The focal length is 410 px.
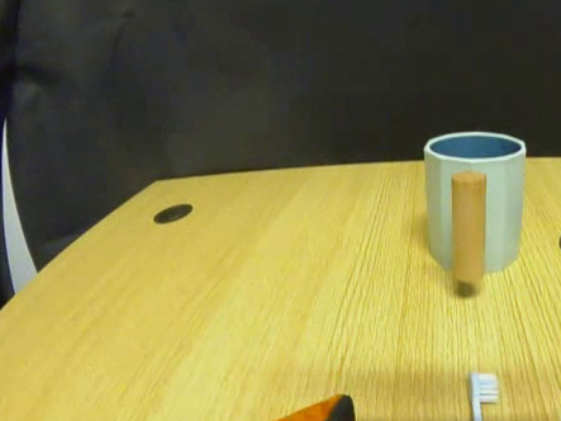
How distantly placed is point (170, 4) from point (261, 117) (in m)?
0.275

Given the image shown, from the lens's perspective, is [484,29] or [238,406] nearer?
[238,406]

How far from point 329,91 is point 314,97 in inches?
0.96

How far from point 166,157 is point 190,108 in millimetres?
123

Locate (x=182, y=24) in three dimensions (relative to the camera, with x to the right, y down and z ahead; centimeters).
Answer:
(-18.7, -32.2, 57.8)

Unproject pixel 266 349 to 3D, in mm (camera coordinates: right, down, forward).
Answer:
(-16, 113, 286)

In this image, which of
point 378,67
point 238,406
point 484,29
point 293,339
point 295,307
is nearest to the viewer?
point 238,406

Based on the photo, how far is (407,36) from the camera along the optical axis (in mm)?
475

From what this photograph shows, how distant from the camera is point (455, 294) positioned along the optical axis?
0.930 feet

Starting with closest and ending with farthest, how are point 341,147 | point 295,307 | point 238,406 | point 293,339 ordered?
point 238,406
point 293,339
point 295,307
point 341,147

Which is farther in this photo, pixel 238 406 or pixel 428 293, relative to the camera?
pixel 428 293

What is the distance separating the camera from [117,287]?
43.9 centimetres

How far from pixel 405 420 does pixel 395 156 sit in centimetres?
46.0

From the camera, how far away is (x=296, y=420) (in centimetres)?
12.5

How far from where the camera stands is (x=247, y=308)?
1.118ft

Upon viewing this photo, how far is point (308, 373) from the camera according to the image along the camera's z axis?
0.253m

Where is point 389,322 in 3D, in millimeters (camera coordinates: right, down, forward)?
(76, 93, 277)

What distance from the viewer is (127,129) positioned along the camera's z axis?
28.55 inches

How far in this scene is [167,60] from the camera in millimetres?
622

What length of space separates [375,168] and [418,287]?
31.2cm

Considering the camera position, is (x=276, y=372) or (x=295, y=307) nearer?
(x=276, y=372)

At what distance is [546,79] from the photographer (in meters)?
0.429

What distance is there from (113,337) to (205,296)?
0.107 m
